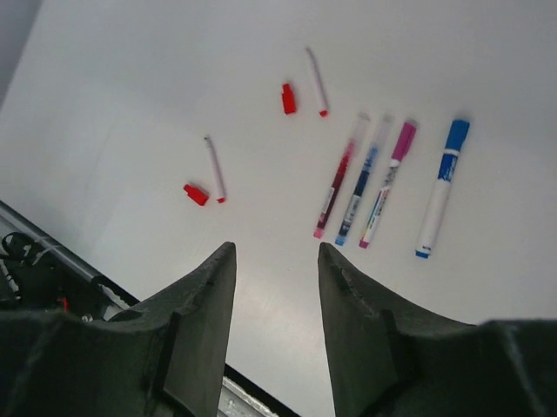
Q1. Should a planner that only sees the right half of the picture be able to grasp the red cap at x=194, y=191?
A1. no

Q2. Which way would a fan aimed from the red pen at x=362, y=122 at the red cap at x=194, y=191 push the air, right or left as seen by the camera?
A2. left

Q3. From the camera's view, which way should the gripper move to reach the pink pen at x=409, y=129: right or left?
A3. right

